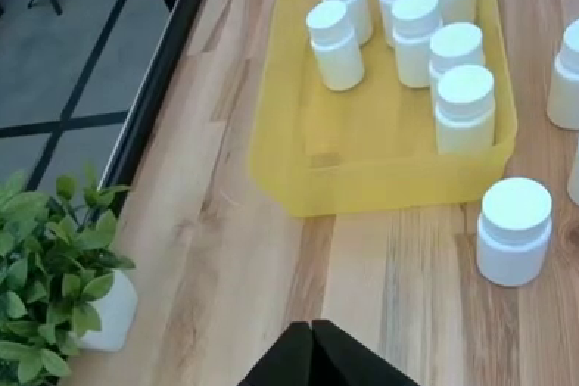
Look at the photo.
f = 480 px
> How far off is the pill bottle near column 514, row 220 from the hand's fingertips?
around 19.9 cm
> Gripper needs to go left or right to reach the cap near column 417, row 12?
right
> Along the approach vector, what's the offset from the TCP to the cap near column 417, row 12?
around 30.9 cm
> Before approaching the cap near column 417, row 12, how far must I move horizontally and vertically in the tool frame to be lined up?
10.0 cm right and 11.0 cm up
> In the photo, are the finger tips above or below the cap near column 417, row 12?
below
